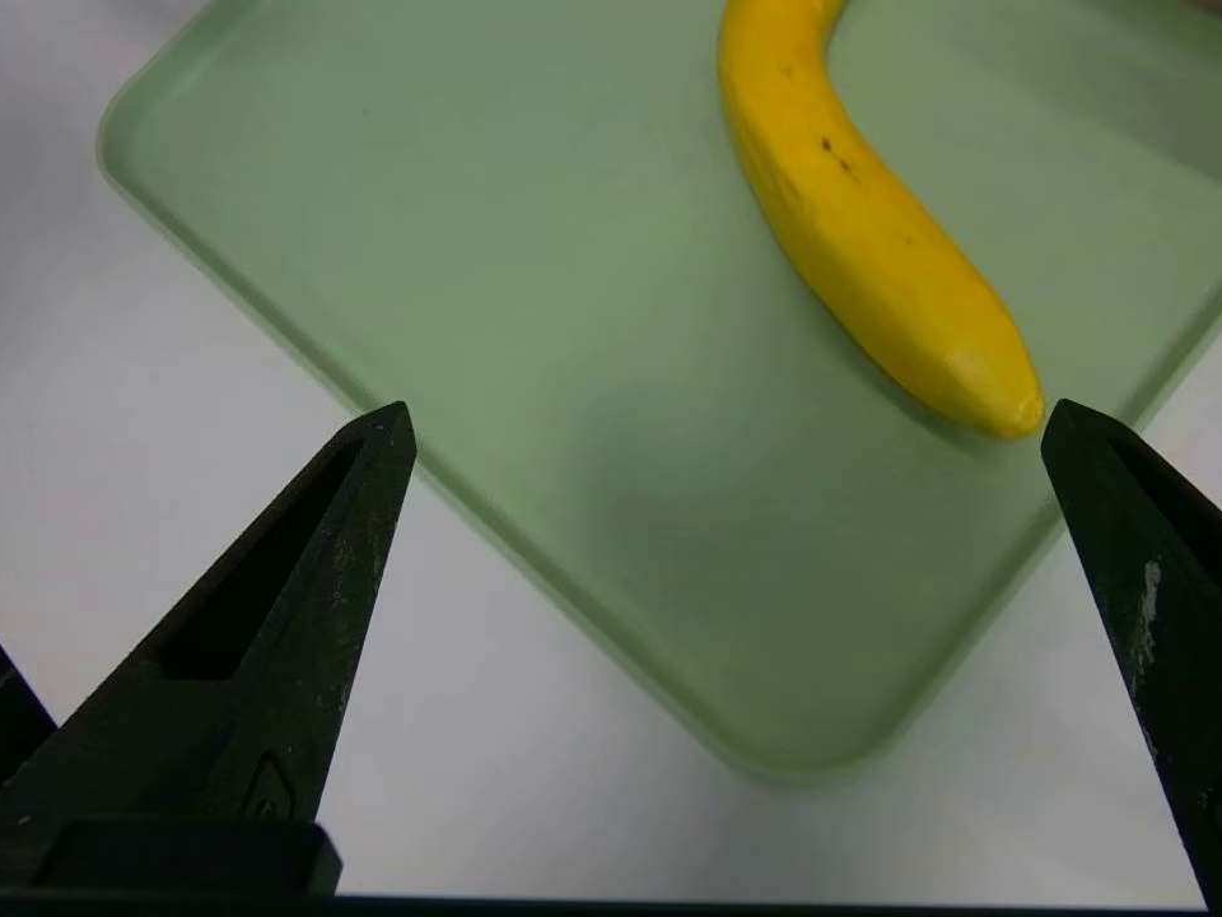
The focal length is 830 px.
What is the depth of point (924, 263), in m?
0.23
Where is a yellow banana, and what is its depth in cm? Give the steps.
Position in the image: (864, 217)
Edges: (791, 264), (915, 198)
Size in pixels = √((915 − 791)² + (264 − 198)²) = 140 px
Physical size ≈ 3.9 cm
Depth = focal length × physical size ÷ size in pixels = 830 × 3.9 ÷ 140 = 23.1 cm
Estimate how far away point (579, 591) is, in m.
0.25
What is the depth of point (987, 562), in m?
0.23
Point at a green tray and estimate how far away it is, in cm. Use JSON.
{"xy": [471, 255], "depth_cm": 29.4}
